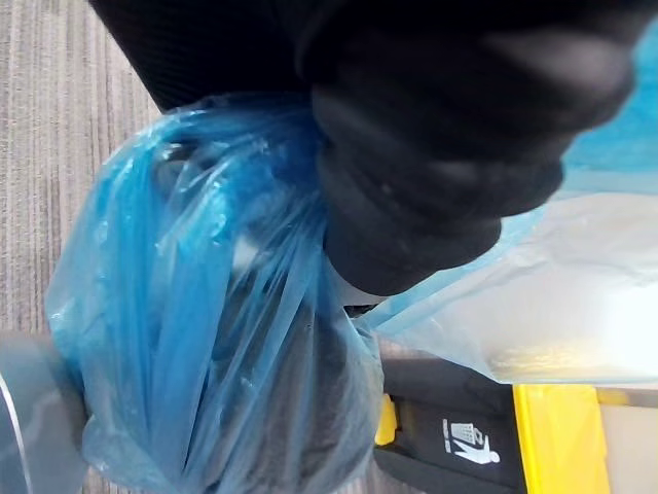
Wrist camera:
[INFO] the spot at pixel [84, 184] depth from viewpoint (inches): 20.6
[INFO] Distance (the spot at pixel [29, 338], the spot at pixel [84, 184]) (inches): 22.0
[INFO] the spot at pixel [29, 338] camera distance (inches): 3.7
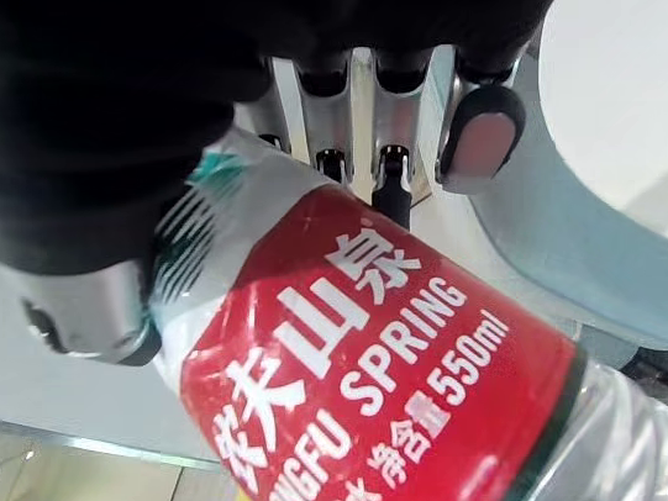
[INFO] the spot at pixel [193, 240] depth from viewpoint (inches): 3.4
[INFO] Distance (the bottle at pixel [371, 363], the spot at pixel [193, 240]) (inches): 1.9
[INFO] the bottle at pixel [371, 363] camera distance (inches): 2.8
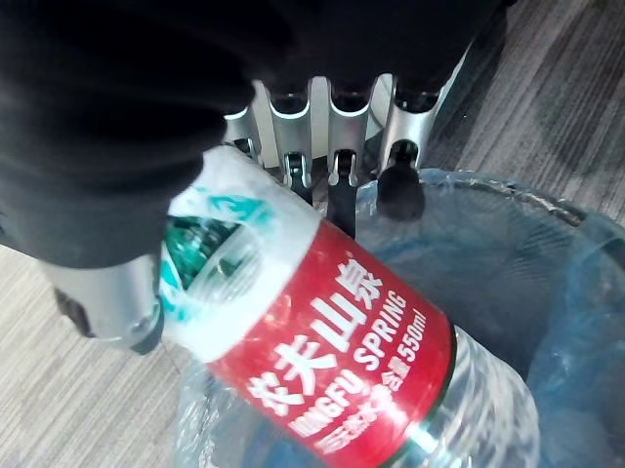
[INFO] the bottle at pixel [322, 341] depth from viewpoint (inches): 2.6
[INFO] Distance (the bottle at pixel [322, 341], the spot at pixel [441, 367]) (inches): 2.0
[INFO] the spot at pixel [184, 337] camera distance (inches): 2.7
